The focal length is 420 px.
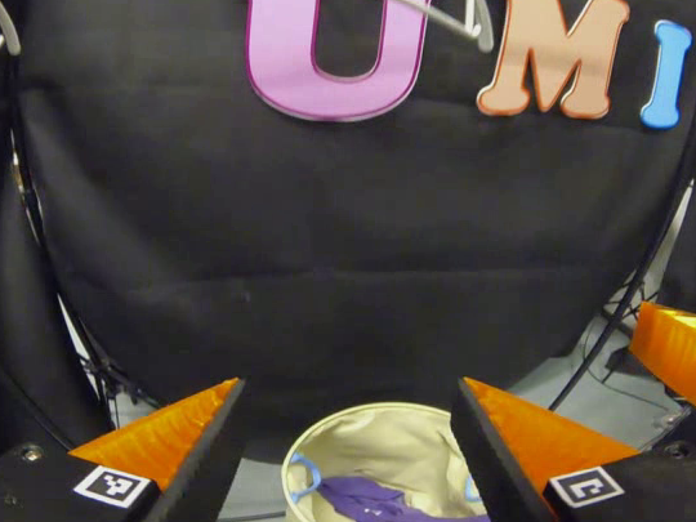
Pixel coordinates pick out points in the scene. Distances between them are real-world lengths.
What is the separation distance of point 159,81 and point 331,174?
0.306m

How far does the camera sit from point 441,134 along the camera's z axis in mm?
629

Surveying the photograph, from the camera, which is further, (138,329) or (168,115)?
(138,329)

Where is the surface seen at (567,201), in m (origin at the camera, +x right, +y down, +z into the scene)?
(0.442, -0.123, 0.736)

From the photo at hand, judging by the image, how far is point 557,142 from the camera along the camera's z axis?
668 millimetres

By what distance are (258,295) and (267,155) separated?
0.894 feet

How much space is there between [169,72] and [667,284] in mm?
1515

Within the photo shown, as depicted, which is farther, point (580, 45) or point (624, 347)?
point (624, 347)

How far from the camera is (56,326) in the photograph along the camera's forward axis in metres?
0.565

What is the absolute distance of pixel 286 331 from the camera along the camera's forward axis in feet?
2.467

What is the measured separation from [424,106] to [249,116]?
0.274 m

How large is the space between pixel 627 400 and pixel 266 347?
1.400 meters

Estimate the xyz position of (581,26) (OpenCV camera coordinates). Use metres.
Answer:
(0.415, -0.448, 0.521)

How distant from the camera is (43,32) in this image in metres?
0.352

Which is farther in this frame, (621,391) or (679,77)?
(621,391)

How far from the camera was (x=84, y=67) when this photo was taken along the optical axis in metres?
0.408

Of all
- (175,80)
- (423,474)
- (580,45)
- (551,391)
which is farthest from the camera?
(551,391)

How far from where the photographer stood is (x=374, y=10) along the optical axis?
1.615ft

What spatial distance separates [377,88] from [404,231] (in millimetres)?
277

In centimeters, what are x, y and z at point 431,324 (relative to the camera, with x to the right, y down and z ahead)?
(17.1, 15.2, 83.5)

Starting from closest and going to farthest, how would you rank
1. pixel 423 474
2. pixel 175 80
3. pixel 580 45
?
pixel 175 80, pixel 580 45, pixel 423 474

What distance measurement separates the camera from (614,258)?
880 millimetres

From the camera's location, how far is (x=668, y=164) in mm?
738
